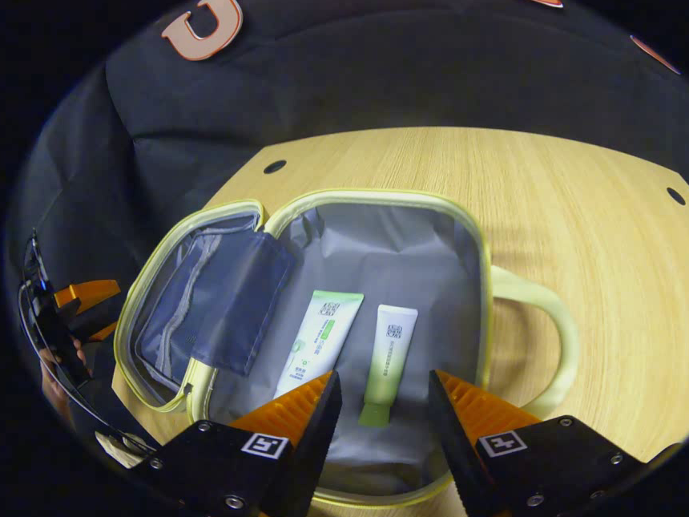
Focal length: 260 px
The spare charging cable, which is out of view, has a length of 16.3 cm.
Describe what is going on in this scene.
An open toiletry bag lies on a wooden surface with two tubes inside it. The jaws of a gripper reach in from the bottom of the view, and dark fabric hangs behind the table. Part of another gripper-like device can be seen at the left.
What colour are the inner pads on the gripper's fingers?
The pads are orange.
At what distance from the camera does the point at [590, 329] appear? Roughly is fine.
6 inches.
Find the distance between the wooden desk located at [586, 236] and the camera. Roughly is fine.
8 inches.
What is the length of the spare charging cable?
The spare charging cable is 16.3 cm long.
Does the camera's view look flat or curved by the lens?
Curved, with dark rounded corners.
